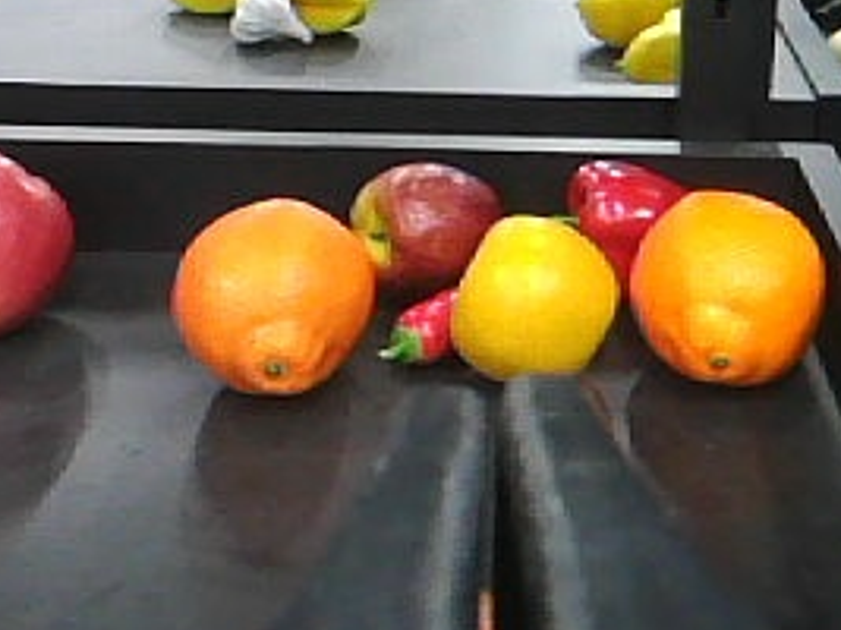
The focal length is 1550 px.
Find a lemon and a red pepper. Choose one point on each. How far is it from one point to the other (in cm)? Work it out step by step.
Lemon: at (540, 291), depth ~ 70.1 cm
Red pepper: at (615, 196), depth ~ 82.2 cm
Difference across the image ~ 5.6 cm
Depth difference = 82.2 - 70.1 = 12.1 cm
Straight-line distance = sqrt(difference across the image**2 + depth difference**2) = sqrt(5.6**2 + 12.1**2) = 13.3 cm
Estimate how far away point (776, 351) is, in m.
0.718
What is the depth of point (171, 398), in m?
0.727
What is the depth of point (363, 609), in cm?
8.2
